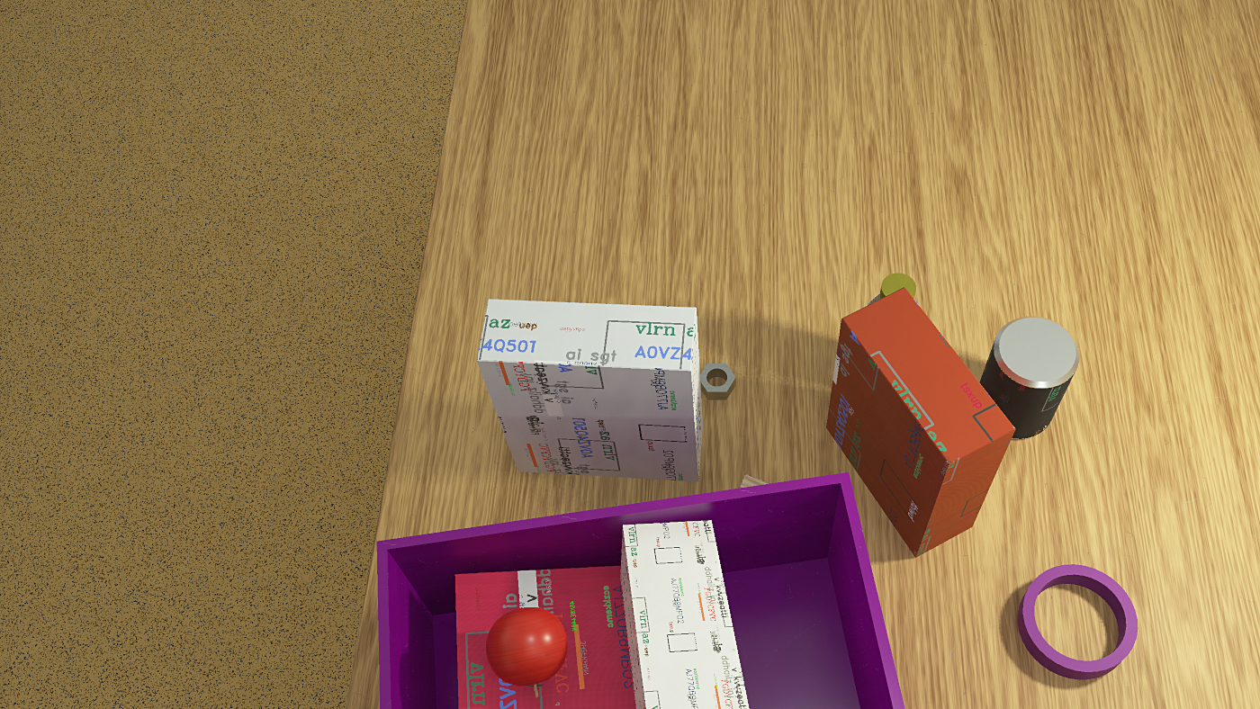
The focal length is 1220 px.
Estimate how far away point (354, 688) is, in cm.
108.3
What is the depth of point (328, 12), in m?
2.846
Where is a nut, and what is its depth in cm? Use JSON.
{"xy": [717, 372], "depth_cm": 120.6}
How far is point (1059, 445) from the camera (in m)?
1.148
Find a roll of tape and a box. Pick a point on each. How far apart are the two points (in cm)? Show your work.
Roll of tape: at (1106, 593), depth ≈ 106.1 cm
Box: at (596, 387), depth ≈ 101.0 cm
Gap across the image ≈ 47.9 cm
Depth gap = 106.1 - 101.0 = 5.1 cm
Total distance = √(gap across the image² + depth gap²) = √(47.9² + 5.1²) = 48.2 cm
